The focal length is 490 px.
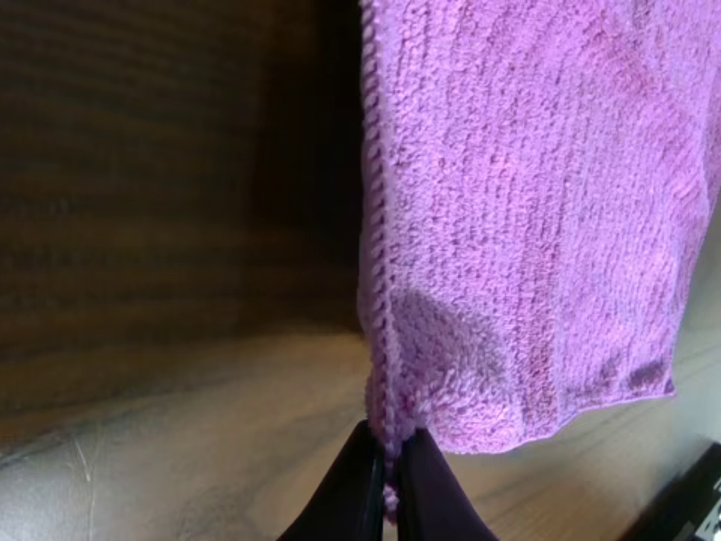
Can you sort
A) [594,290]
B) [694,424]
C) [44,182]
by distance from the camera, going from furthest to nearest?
1. [694,424]
2. [594,290]
3. [44,182]

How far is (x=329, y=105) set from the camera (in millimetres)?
113

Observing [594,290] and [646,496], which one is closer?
[594,290]

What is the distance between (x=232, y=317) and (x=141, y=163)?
0.037 metres

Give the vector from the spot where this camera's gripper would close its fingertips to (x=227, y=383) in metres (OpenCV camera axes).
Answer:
(-0.034, -0.009, 0.016)

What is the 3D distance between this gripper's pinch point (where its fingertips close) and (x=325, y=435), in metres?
0.042

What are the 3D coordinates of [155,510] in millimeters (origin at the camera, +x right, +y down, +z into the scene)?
(-44, 52, 106)

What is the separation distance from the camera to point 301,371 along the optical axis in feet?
0.404

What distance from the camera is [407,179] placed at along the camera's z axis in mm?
125

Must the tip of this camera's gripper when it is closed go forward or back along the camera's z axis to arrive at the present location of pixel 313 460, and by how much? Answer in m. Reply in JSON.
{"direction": "forward", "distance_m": 0.037}

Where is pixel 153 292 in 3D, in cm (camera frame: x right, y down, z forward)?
(-4.0, 0.4, 9.6)

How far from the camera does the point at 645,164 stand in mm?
202

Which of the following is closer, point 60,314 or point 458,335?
point 60,314

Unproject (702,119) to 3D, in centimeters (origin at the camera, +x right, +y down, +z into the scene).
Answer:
(17.2, -7.6, 23.4)

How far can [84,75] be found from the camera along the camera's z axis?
0.082 metres

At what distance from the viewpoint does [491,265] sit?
153mm

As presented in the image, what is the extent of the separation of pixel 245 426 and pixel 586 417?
20.1 cm

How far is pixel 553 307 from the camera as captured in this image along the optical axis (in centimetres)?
17.9

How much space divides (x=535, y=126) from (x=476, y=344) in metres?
0.071

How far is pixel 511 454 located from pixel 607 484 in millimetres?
136

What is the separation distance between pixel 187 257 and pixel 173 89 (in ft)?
0.104

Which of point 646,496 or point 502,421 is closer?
point 502,421

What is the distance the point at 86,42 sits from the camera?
0.081 meters

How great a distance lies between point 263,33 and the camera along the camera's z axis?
0.324ft

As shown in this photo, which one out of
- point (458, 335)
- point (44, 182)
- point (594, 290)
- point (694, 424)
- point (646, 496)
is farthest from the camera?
point (694, 424)

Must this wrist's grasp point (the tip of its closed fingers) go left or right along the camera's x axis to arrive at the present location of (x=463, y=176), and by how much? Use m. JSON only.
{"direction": "right", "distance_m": 0.025}

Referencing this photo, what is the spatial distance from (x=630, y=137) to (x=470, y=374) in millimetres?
121
